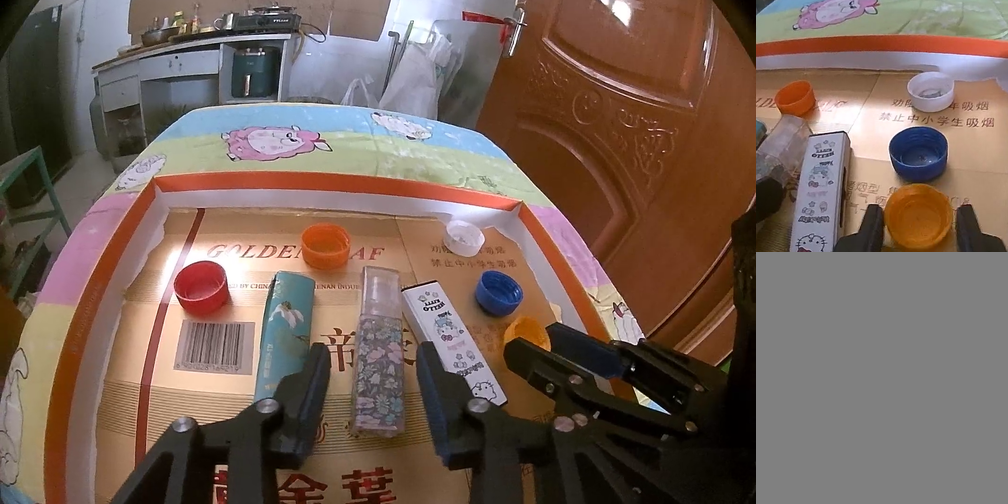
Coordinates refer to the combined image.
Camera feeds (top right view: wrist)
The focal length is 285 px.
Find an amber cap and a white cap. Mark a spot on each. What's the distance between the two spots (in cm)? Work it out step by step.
Amber cap: pixel (919, 215), depth ≈ 12.4 cm
White cap: pixel (930, 91), depth ≈ 18.3 cm
Gap across the image ≈ 6.5 cm
Depth gap = 18.3 - 12.4 = 5.9 cm
Total distance = √(gap across the image² + depth gap²) = √(6.5² + 5.9²) = 8.8 cm
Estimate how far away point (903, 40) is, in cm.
19.5
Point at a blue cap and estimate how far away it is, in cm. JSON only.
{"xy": [919, 153], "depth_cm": 15.4}
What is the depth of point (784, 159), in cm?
14.7
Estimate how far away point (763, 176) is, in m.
0.135
